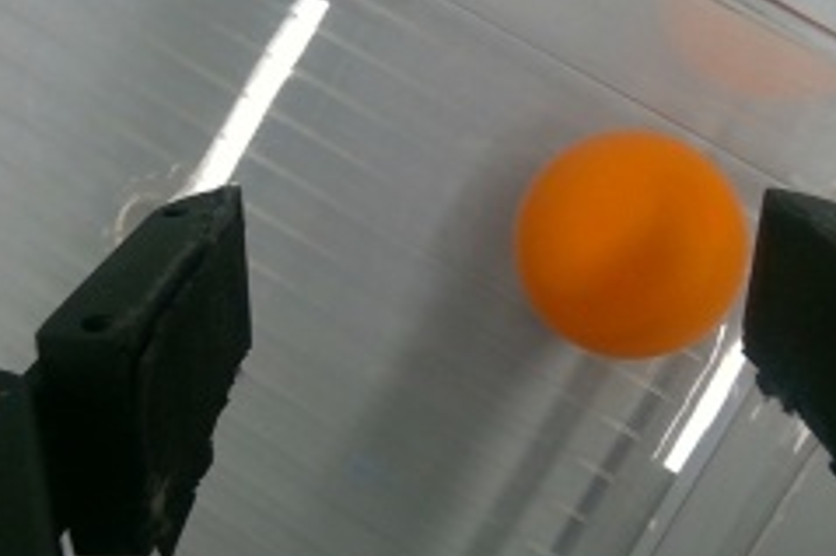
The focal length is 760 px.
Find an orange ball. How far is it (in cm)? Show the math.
Pixel: (631, 229)
Opposite edges: (631, 131), (631, 354)
Size in pixels = 354 − 131 = 223 px
Actual size ≈ 4.0 cm
Depth = focal length × actual size / size in pixels = 760 × 4.0 / 223 = 13.6 cm
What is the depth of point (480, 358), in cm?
16.8
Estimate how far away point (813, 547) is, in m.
0.159
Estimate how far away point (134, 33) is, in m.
0.178
